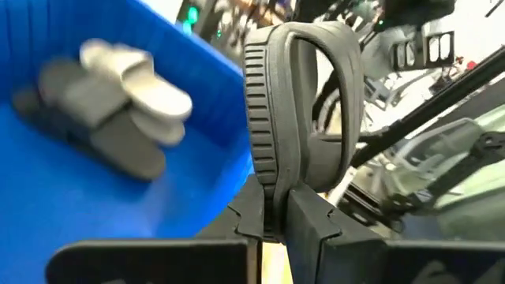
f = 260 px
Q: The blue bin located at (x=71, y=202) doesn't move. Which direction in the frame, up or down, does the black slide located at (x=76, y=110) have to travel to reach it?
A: Down
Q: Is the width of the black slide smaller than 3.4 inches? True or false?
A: False
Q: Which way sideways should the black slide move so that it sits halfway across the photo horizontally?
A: Right
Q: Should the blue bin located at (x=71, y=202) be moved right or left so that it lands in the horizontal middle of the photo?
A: Right
